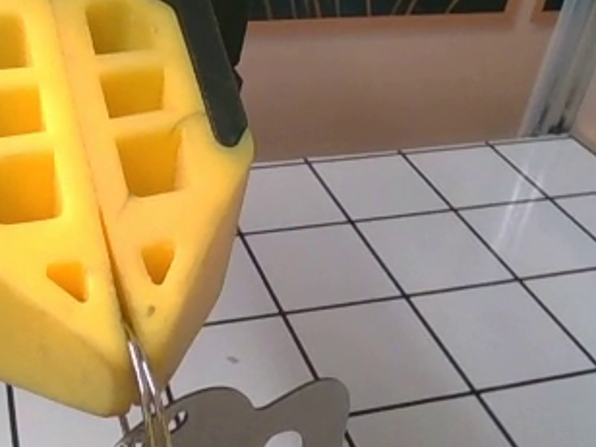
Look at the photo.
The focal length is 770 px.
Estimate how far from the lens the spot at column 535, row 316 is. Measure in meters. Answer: Somewhere near 0.607 m.
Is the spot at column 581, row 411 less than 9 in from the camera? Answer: no
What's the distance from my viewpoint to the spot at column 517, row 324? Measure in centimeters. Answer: The depth is 59.7 cm.
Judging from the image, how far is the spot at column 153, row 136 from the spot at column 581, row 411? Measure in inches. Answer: Close to 19.2 in.
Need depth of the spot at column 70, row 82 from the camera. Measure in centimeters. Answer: The spot at column 70, row 82 sits about 10.7 cm away.
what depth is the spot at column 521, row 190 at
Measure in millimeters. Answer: Around 762 mm.
